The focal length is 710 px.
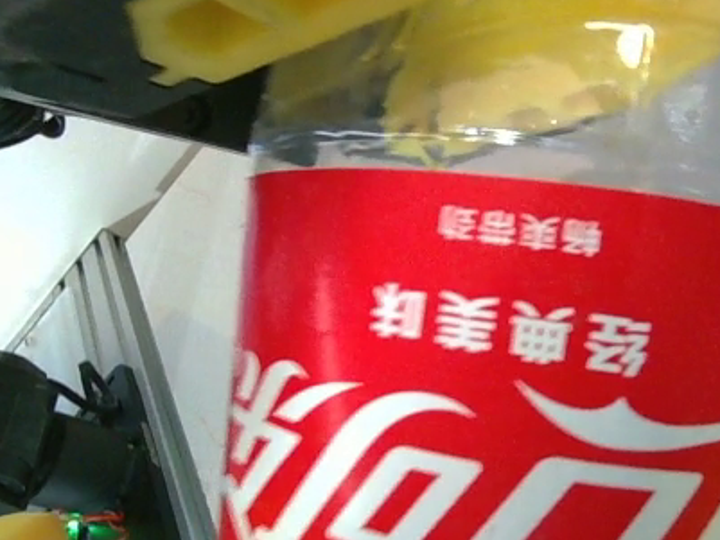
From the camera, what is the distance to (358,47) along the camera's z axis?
8.1cm

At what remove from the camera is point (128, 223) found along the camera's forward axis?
734mm

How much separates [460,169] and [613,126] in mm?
16

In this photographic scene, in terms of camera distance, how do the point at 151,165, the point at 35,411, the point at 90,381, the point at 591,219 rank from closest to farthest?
the point at 591,219 → the point at 35,411 → the point at 90,381 → the point at 151,165

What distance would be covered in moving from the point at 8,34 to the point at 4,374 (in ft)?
1.36

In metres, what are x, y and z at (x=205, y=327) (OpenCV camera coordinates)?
(-0.115, 0.044, 0.539)

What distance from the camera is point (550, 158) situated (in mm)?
70

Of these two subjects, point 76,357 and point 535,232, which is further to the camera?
point 76,357

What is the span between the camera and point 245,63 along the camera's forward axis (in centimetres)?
7.9

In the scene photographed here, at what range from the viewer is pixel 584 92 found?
0.236 ft

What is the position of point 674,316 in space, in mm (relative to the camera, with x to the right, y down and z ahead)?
(31, 5, 67)

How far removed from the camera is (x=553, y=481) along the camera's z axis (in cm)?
6.7

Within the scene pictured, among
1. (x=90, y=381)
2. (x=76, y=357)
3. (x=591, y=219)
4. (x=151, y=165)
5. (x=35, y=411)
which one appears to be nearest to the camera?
(x=591, y=219)

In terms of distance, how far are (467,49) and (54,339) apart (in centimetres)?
71.4

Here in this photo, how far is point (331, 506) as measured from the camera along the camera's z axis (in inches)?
2.92

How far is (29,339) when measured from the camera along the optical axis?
75.3cm

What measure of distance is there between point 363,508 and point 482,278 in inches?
1.05

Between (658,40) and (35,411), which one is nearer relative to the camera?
(658,40)

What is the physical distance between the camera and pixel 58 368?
676 mm

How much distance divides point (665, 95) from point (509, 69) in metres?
0.02

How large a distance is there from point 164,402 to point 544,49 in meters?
0.50

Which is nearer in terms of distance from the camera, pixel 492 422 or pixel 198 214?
pixel 492 422

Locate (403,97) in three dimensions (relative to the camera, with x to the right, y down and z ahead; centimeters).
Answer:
(0.5, -1.9, 7.7)
